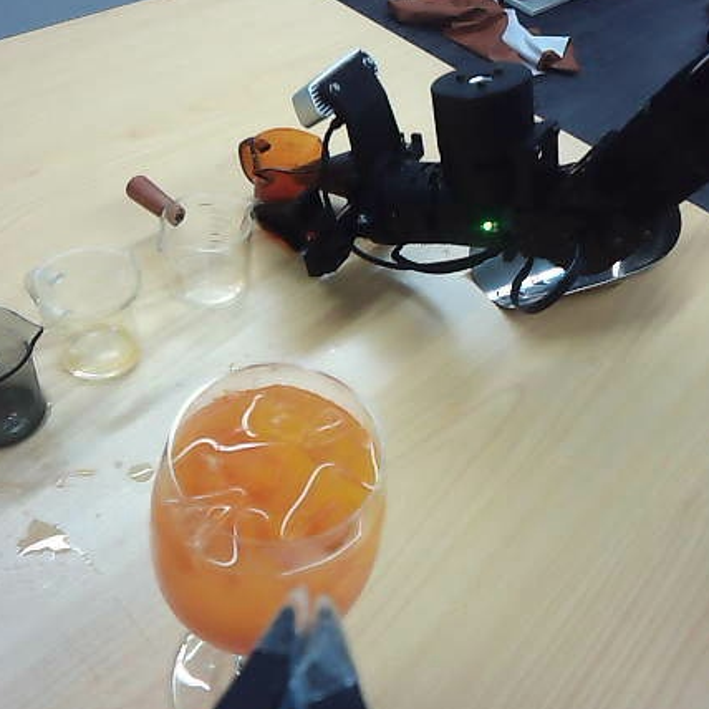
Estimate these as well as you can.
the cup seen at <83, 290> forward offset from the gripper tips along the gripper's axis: 37 cm
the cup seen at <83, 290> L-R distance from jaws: left: 18 cm
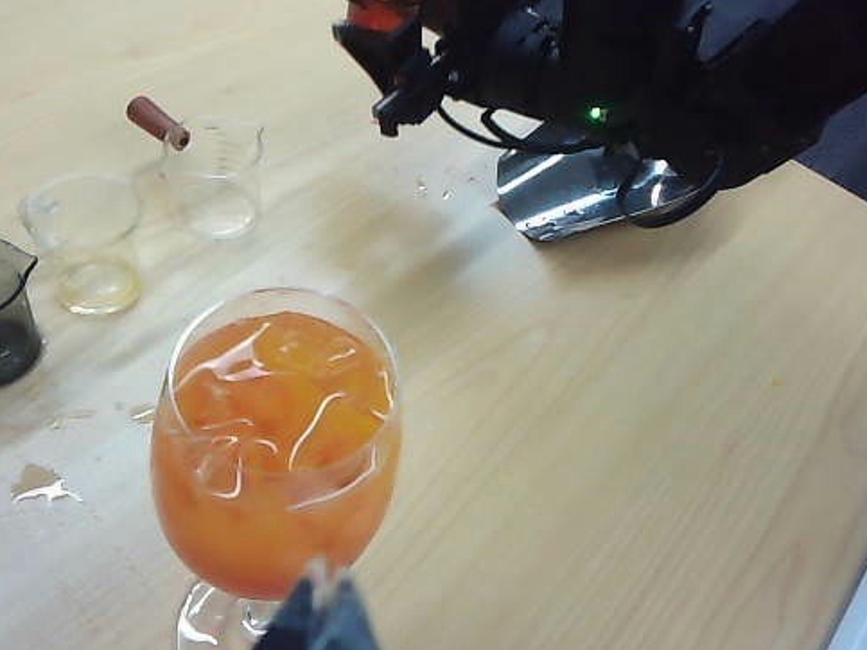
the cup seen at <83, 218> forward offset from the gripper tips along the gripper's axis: 38 cm
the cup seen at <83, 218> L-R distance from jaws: left: 18 cm
